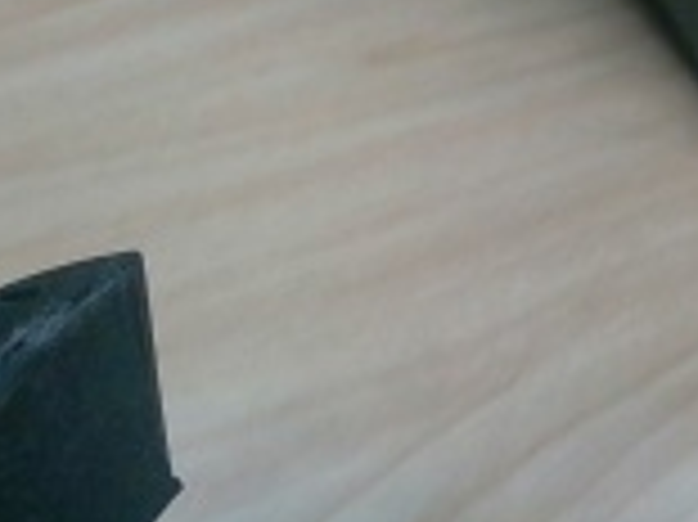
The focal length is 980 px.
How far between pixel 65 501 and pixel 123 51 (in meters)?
0.179

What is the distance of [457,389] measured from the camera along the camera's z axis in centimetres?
17.7

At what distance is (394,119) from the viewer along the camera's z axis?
221 millimetres

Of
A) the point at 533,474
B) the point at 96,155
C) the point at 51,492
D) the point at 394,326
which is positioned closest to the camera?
the point at 51,492

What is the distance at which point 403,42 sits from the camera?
23.8 cm

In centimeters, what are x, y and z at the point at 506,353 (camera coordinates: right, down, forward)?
(3.0, 1.7, 18.1)

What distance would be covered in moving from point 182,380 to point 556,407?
6.7 cm

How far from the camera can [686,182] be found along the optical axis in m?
0.204

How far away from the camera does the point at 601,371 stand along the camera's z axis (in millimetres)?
177

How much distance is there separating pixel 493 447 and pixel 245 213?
0.072 metres

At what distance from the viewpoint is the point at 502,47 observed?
235 millimetres

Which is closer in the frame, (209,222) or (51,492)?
(51,492)

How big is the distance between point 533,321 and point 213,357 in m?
0.059

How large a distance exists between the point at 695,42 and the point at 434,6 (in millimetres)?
67

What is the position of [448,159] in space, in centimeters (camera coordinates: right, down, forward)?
(2.2, -2.2, 21.2)

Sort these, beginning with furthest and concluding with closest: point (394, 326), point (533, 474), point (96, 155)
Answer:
point (96, 155), point (394, 326), point (533, 474)

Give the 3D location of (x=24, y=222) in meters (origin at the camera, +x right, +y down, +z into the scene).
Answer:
(-0.062, -0.008, 0.209)

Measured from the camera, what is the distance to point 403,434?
17.2 centimetres

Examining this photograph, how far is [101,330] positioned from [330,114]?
0.149 meters

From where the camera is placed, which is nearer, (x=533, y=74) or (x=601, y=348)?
(x=601, y=348)

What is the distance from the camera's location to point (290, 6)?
0.249 metres

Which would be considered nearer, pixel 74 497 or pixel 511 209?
pixel 74 497

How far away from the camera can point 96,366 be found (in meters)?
0.080
